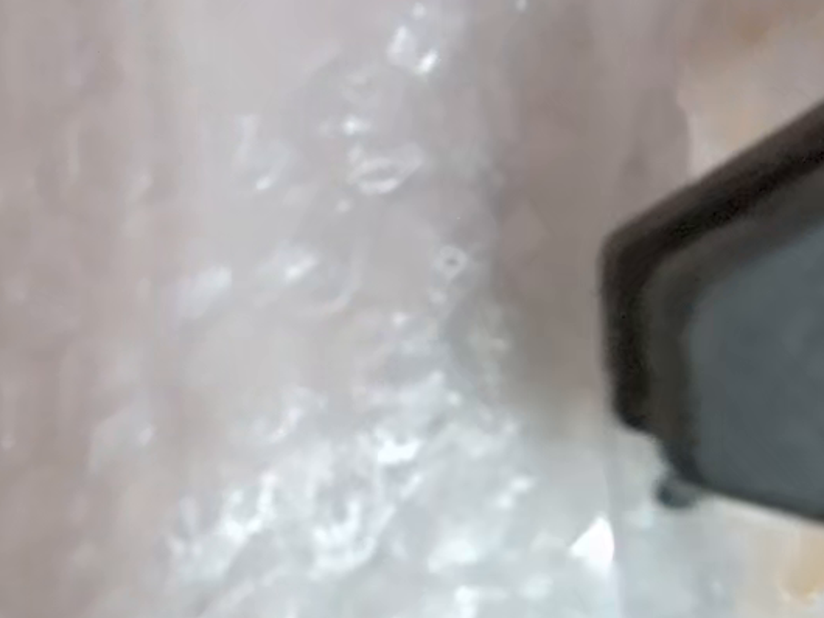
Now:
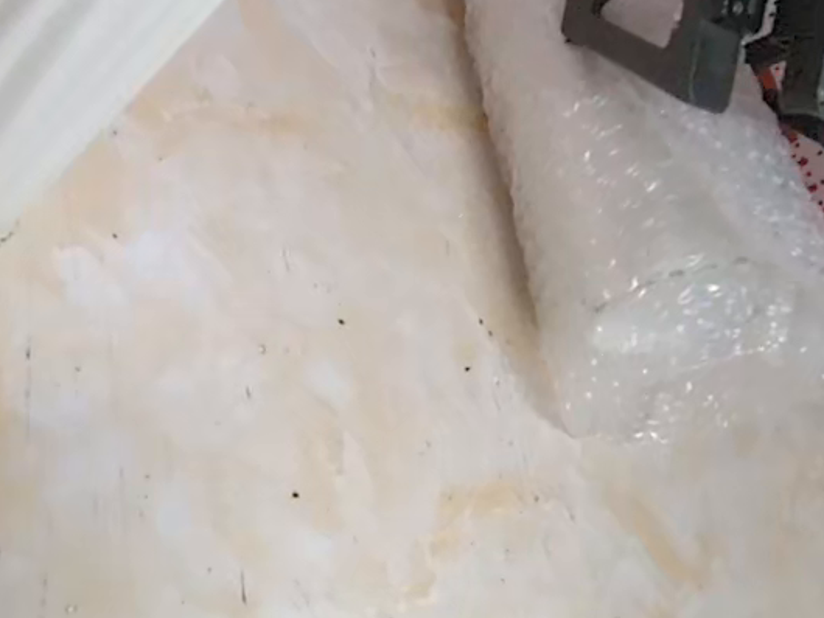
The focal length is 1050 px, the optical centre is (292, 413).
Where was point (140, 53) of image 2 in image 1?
out of view
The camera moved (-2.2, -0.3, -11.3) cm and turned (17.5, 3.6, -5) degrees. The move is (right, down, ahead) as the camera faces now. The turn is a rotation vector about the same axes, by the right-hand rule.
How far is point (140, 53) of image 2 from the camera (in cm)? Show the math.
Match in image 1: out of view, so can't triangulate
Depth ~ 19.8 cm
